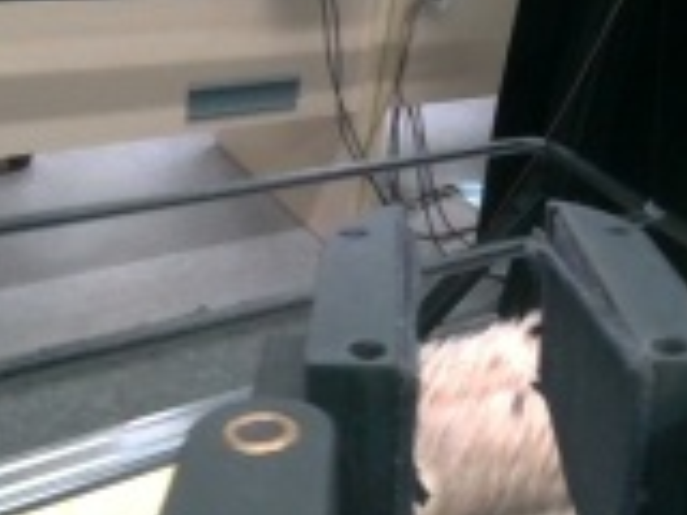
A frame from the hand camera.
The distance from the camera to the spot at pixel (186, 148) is 2.24 m.
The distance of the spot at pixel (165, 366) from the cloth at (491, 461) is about 1.48 m.
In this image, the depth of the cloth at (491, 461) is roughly 0.15 m.
